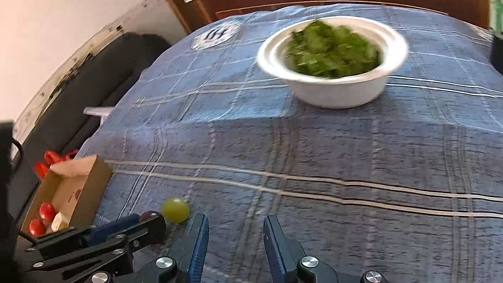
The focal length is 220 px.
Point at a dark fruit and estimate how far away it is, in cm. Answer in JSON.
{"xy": [151, 215], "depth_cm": 17.4}
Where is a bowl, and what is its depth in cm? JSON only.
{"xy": [334, 94], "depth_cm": 16.0}
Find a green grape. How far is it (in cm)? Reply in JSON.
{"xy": [176, 210], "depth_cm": 17.6}
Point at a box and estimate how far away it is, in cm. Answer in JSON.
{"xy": [92, 189], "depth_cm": 25.0}
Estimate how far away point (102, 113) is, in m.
0.791
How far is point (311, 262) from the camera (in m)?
0.079
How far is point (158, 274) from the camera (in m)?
0.071
